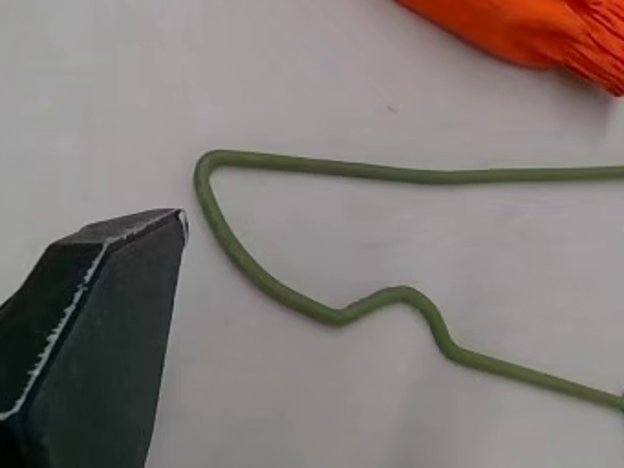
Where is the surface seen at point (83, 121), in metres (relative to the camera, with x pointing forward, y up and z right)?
(0.169, 0.026, -0.053)

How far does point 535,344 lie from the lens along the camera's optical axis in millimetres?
184

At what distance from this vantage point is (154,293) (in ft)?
0.30

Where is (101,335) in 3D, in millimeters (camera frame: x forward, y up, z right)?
(72, -10, -20)

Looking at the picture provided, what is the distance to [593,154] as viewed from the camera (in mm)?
203

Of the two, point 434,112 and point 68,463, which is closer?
point 68,463

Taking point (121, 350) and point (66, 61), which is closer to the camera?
point (121, 350)

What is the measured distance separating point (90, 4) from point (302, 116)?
58mm

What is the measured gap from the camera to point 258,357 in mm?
169

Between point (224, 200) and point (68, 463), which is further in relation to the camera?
point (224, 200)

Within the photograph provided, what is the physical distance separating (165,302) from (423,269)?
96 millimetres

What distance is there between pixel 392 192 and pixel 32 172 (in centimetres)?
8.5

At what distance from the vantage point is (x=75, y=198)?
0.543ft

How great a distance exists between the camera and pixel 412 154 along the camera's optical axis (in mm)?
186

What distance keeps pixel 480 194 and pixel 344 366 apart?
0.06 metres

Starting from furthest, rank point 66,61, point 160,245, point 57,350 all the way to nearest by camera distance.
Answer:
point 66,61
point 160,245
point 57,350

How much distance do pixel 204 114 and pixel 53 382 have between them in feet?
0.39

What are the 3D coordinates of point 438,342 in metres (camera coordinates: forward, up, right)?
(0.178, -0.027, 0.031)

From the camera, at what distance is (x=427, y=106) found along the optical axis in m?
0.19

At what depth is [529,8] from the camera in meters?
0.18

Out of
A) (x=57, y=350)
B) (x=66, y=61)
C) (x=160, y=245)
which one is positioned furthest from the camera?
(x=66, y=61)

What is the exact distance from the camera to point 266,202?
173mm

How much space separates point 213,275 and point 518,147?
91mm
